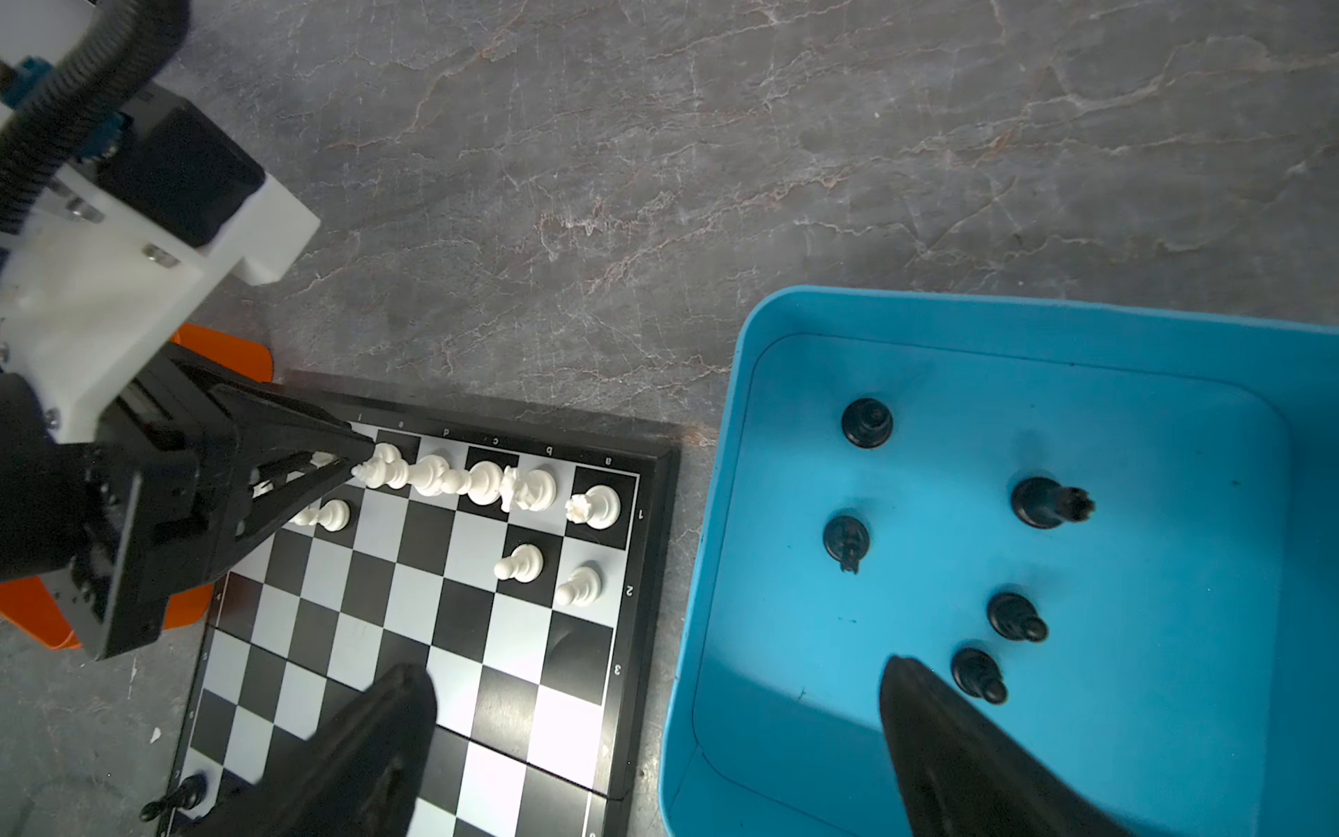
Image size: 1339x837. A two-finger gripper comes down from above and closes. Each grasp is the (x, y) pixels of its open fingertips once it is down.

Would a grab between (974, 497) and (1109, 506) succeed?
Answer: Yes

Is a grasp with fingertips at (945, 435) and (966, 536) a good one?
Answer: No

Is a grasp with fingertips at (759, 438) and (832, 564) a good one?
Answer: No

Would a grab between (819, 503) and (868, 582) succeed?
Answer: Yes

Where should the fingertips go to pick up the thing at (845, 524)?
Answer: [[809, 573], [882, 506]]

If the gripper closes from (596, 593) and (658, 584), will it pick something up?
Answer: No

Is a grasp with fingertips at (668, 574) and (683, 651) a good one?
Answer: No

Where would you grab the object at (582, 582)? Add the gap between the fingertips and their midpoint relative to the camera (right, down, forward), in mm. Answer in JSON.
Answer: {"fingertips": [[552, 596], [612, 577]], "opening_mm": 31, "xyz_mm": [-32, 71, 207]}

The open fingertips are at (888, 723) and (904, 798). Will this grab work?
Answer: No

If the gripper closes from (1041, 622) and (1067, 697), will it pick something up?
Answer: No

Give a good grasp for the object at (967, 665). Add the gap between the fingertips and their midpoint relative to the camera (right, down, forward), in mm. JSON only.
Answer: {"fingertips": [[963, 635], [988, 707]], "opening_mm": 24, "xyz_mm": [118, 88, 172]}

